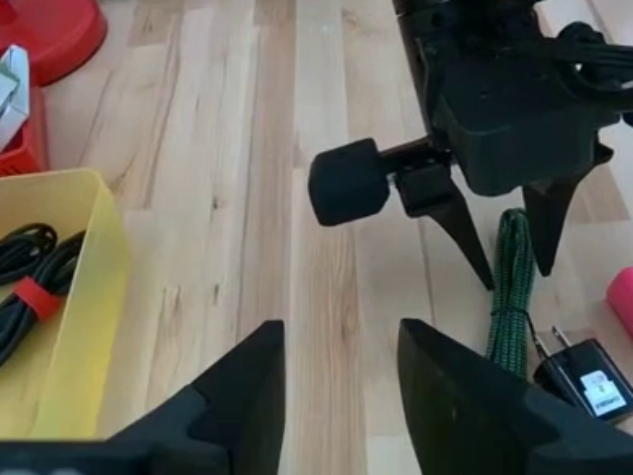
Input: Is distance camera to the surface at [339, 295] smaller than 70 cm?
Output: yes
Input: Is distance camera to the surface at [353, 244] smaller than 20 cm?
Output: no
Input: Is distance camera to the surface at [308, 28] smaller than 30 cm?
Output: no
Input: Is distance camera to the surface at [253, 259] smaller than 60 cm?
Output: yes
